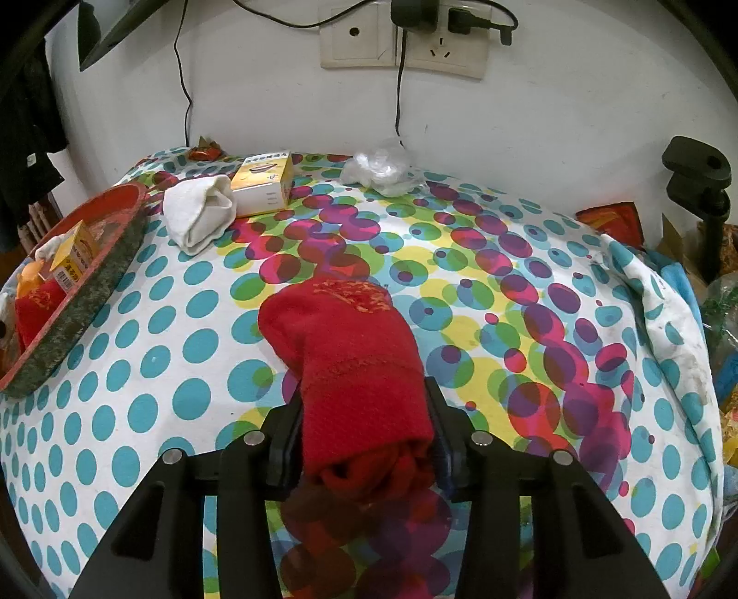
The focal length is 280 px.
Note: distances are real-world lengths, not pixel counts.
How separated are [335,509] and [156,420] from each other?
10.5cm

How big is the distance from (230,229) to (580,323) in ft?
0.922

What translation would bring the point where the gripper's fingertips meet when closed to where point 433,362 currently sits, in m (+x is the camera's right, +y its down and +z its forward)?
(0.031, -0.011, 0.010)

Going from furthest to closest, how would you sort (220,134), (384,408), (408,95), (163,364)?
(220,134) → (408,95) → (163,364) → (384,408)

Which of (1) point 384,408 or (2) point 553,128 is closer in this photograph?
(1) point 384,408

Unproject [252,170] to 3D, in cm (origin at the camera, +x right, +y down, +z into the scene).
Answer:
(-11.0, -13.4, 22.8)

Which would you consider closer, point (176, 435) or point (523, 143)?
point (176, 435)

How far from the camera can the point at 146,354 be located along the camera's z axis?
13.9 centimetres

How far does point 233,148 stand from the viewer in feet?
1.138

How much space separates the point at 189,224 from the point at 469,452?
222mm

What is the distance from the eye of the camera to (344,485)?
0.072 meters

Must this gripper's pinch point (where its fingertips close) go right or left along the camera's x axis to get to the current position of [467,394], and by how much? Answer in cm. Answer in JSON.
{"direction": "right", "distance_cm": 4.6}

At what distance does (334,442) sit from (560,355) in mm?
139

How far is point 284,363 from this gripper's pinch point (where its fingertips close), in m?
0.046

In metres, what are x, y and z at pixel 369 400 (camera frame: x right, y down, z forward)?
(0.000, 0.025, 0.078)

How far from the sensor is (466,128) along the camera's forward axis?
0.230 m

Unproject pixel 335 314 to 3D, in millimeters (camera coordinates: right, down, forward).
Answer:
(-12, 1, 102)

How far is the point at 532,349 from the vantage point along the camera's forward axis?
14.1cm

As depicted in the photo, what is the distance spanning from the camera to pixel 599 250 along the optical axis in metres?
0.204

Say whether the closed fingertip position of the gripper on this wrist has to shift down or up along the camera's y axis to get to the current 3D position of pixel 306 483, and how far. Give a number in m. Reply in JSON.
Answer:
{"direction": "down", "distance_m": 0.035}

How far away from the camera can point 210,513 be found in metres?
0.088

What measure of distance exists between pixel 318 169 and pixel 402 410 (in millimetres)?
288

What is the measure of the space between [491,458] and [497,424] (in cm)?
5.8

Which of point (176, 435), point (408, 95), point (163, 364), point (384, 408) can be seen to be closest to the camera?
point (384, 408)

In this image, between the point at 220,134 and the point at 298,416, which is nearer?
the point at 298,416

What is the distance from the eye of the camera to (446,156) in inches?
10.30

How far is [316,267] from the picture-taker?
0.184 meters
